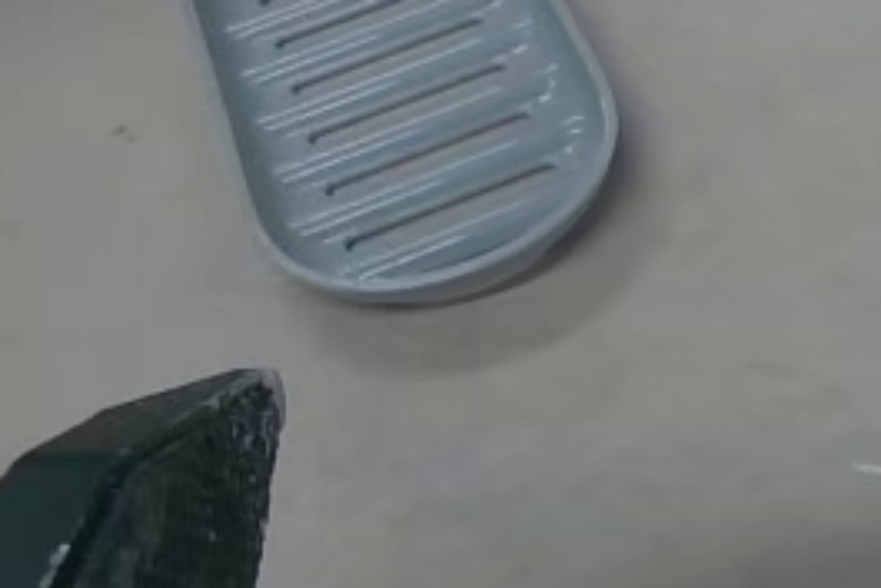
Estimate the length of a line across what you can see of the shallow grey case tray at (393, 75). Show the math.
Real span ~ 5.4 cm
Opposite edges: (235, 128), (569, 17)
Apparent span = sqrt((569 - 235)**2 + (128 - 17)**2) = 352 px
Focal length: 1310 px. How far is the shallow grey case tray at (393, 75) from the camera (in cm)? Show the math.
Distance = focal length * real span / apparent span = 1310 * 5.4 / 352 = 20.1 cm
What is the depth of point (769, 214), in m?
0.178
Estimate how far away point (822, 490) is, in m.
0.153
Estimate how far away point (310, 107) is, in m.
0.198
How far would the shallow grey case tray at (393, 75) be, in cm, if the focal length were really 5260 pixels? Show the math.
Distance = focal length * real span / apparent span = 5260 * 5.4 / 352 = 80.7 cm
